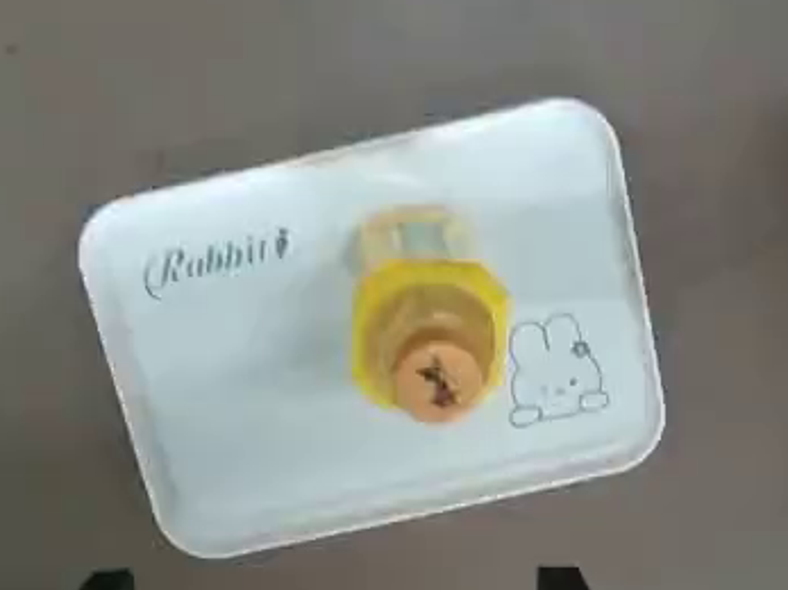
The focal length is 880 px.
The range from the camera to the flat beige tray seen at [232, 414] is 51.5cm.
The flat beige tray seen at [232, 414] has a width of 30.9cm.
